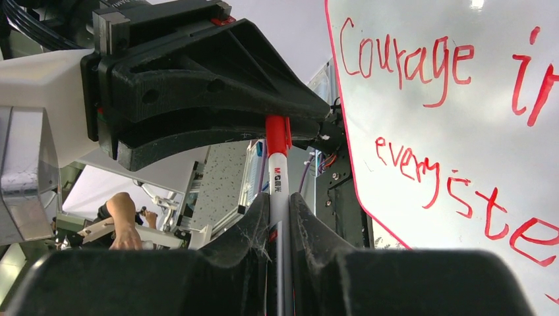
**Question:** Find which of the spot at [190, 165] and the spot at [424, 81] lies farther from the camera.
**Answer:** the spot at [190, 165]

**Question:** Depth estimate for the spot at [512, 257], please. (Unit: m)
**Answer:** ~0.201 metres

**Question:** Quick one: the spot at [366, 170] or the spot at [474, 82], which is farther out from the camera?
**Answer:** the spot at [366, 170]

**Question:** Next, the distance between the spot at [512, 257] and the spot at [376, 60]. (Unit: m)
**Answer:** ~0.197 metres

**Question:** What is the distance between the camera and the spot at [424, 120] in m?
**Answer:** ~0.241 metres

